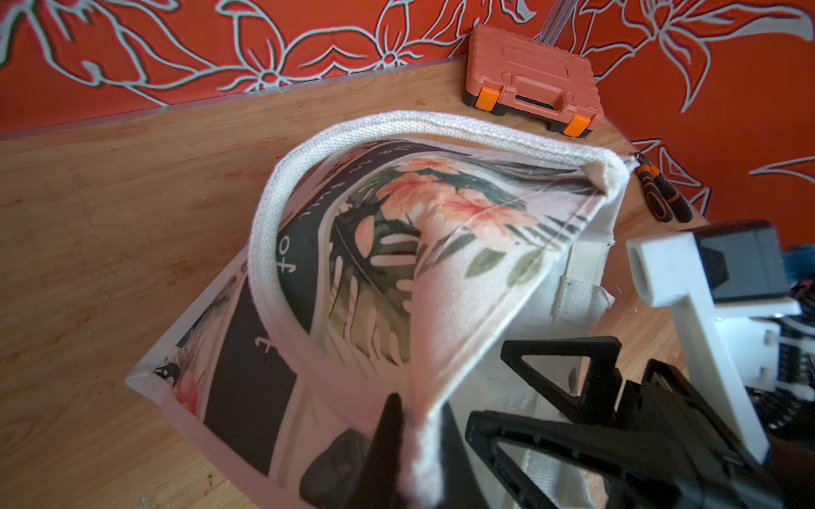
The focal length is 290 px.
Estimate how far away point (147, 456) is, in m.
0.254
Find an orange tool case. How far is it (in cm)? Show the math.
Position in the image: (527, 76)
Edges: (467, 61), (600, 105)
Size in pixels = √((600 - 467)² + (105 - 61)²) = 140 px
Real size ≈ 26.6 cm
Depth = focal length × real size / size in pixels = 290 × 26.6 / 140 = 55.1 cm
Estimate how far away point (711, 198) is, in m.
0.597
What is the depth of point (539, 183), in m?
0.132
